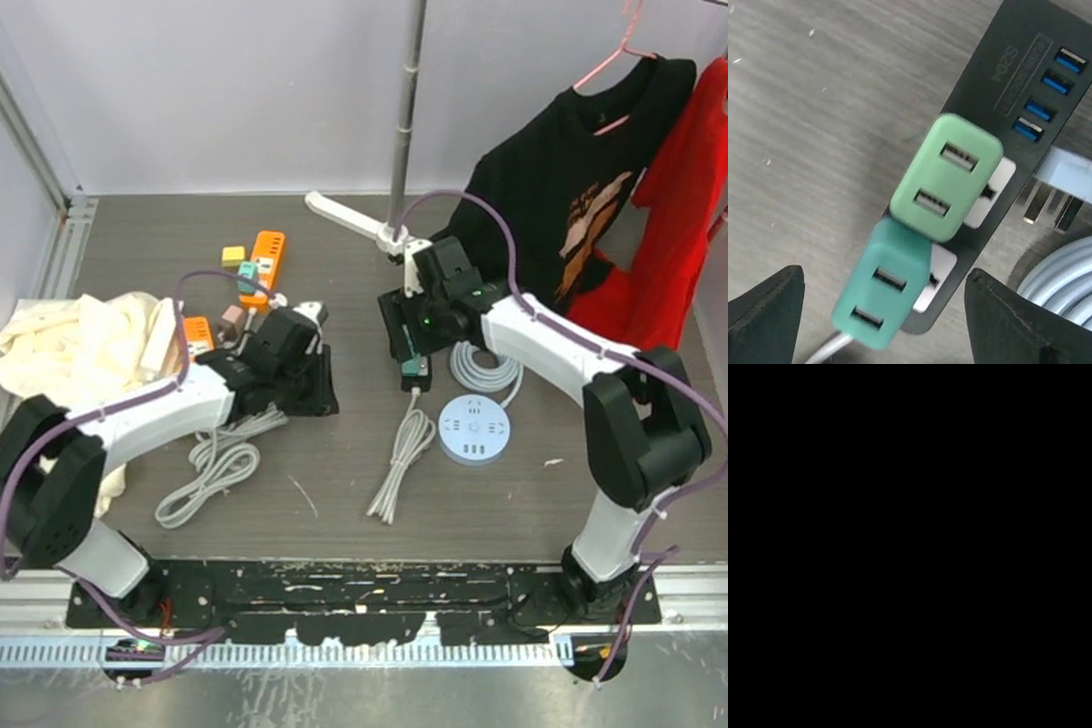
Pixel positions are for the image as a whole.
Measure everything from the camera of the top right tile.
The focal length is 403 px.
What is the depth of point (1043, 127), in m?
0.167
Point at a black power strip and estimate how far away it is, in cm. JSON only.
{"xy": [1044, 103], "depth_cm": 16.4}
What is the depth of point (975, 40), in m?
0.191
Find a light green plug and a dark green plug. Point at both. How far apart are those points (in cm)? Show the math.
Light green plug: at (945, 177), depth ≈ 13.3 cm
Dark green plug: at (894, 261), depth ≈ 14.3 cm
Difference across the image ≈ 3.3 cm
Depth difference = 14.3 − 13.3 = 1.0 cm
Straight-line distance = √(difference across the image² + depth difference²) = √(3.3² + 1.0²) = 3.4 cm
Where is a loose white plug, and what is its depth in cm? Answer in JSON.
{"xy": [1076, 181], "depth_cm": 16.9}
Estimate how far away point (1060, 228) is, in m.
0.183
